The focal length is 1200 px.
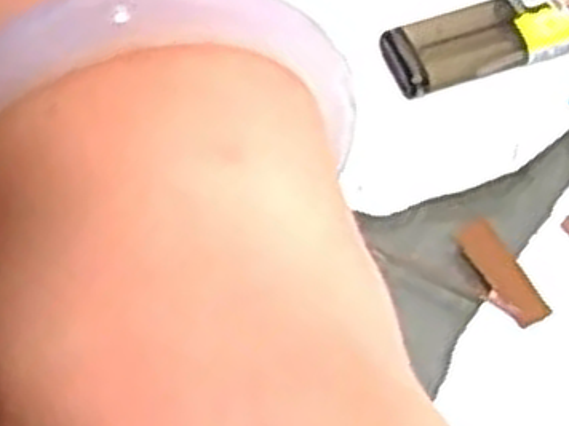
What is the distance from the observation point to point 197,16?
0.196m

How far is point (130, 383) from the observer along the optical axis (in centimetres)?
17.2

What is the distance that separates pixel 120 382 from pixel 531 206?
0.548 ft

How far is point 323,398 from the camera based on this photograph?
180mm

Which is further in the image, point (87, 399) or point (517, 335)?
point (517, 335)

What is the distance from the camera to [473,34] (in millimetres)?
328

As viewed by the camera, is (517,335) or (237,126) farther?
(517,335)

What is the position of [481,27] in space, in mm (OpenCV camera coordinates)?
(55, -52, 331)

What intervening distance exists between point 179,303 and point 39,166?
0.031 m

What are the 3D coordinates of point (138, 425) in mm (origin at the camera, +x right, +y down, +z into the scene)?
(-20, 30, 171)

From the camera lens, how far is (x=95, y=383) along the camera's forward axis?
0.173 m

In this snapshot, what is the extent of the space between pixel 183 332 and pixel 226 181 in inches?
0.94

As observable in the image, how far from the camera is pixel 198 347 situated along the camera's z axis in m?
0.173

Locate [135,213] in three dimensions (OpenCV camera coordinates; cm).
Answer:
(-2.2, 0.0, 17.8)

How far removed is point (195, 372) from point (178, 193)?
0.026 meters

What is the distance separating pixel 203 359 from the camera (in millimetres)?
173

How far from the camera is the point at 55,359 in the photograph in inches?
6.87

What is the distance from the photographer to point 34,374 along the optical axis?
17.5 centimetres
